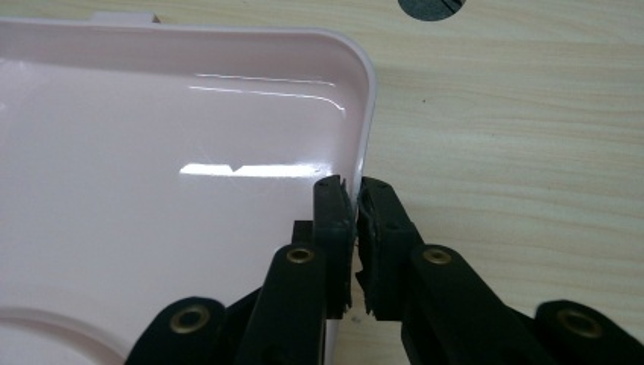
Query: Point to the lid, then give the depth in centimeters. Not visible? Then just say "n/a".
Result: <167, 152>, 18cm
